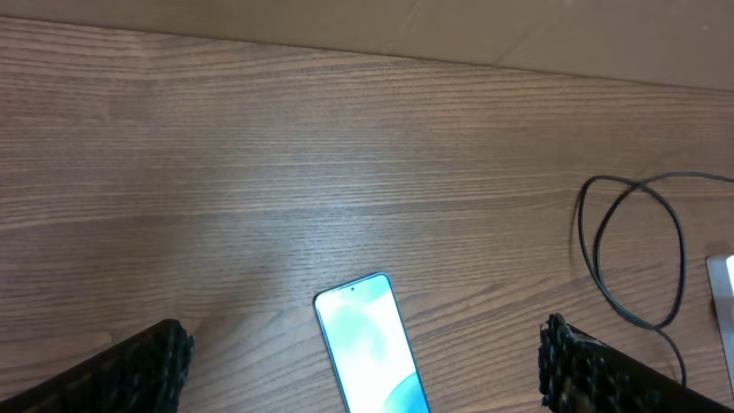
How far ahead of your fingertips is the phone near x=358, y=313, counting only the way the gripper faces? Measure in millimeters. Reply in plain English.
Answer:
The phone is 197 mm ahead.
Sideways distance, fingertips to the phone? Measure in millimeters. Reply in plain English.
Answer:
Something like 8 mm left.
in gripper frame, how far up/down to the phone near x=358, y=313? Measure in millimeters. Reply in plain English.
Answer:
Shift 169 mm down.
